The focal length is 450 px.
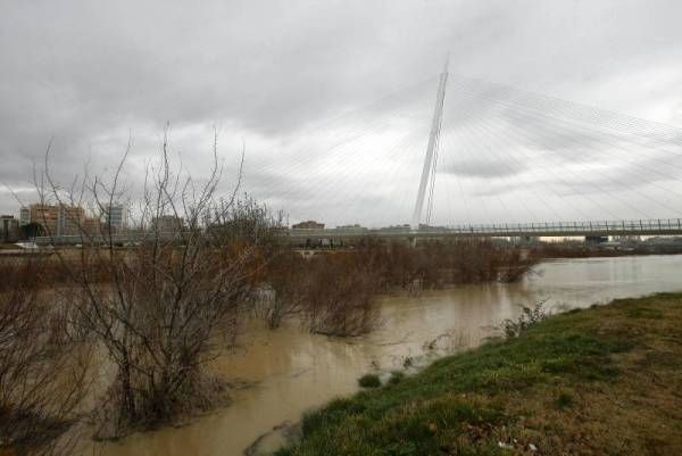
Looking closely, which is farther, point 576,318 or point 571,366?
point 576,318

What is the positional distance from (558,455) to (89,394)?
686cm

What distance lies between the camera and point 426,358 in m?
9.88

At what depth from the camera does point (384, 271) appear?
82.1 ft

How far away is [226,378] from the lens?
8.60 m

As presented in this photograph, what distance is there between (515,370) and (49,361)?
329 inches

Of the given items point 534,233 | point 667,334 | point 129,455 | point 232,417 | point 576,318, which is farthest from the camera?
point 534,233

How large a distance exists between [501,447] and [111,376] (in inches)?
249

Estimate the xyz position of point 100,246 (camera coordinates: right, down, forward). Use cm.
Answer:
(-328, 25, 609)

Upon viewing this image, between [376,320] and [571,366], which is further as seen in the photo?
[376,320]

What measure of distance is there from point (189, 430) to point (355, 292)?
8.66 metres

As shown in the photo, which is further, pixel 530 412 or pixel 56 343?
pixel 56 343

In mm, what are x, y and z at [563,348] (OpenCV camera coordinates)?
(3767, 2043, 7570)

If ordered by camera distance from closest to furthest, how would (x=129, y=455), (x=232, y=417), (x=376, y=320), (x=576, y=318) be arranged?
(x=129, y=455), (x=232, y=417), (x=576, y=318), (x=376, y=320)

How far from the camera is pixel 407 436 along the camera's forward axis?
14.8 feet

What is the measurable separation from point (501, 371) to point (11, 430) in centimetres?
567

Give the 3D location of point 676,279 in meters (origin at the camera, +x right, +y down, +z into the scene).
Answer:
(25.20, 3.84, 33.50)

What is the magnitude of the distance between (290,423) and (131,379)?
2390 mm

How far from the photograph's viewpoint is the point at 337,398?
7109 millimetres

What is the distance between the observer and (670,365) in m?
6.35

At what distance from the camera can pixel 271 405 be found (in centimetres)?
740

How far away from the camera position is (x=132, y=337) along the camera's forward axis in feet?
20.8

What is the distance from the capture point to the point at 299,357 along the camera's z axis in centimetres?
1059
